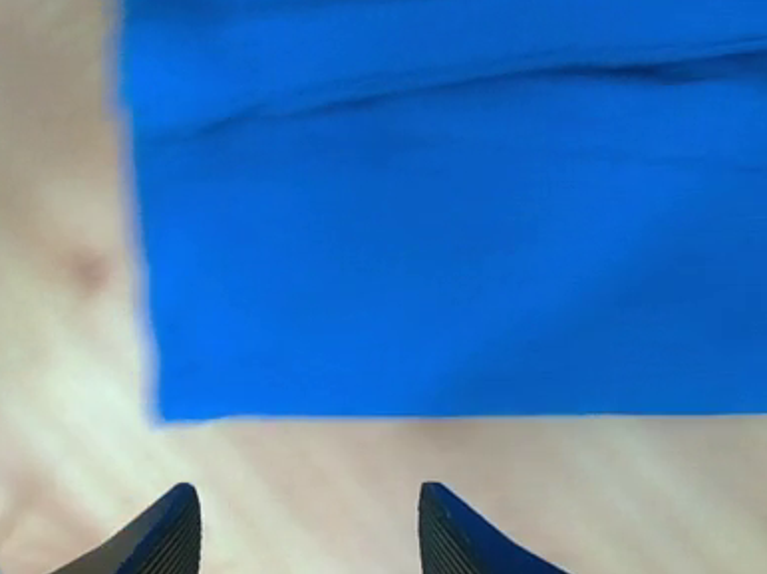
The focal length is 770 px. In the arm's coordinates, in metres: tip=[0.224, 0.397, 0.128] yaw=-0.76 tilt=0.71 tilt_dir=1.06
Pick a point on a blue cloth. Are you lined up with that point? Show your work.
Blue cloth: pixel (479, 169)
Where the gripper would land if it went straight down: (377, 407)
Offset right in the picture ≈ 0.029 m
Offset up in the picture ≈ 0.072 m
Picture right, in the arm's axes = (cos(yaw), sin(yaw)) = (cos(-0.76), sin(-0.76)) = (0.725, -0.689)
Picture up, in the arm's axes = (-sin(yaw), cos(yaw)) = (0.689, 0.725)
Move = offset right * picture right + offset up * picture up = 0.029 * (0.725, -0.689) + 0.072 * (0.689, 0.725) = (0.071, 0.032) m
New position = tip + move = (0.224, 0.397) + (0.071, 0.032) = (0.295, 0.429) m
Length of the move = sqrt(0.071^2 + 0.032^2) = 0.078 m
Lined up (within 0.02 m)? 0.078 >= 0.02, so no
